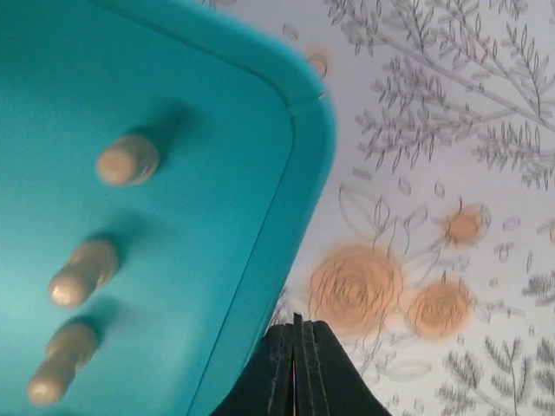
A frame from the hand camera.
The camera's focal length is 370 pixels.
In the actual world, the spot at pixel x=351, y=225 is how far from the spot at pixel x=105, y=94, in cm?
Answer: 9.7 cm
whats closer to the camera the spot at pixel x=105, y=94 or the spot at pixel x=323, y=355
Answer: the spot at pixel x=323, y=355
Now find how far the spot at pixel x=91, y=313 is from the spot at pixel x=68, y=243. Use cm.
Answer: 2.6 cm
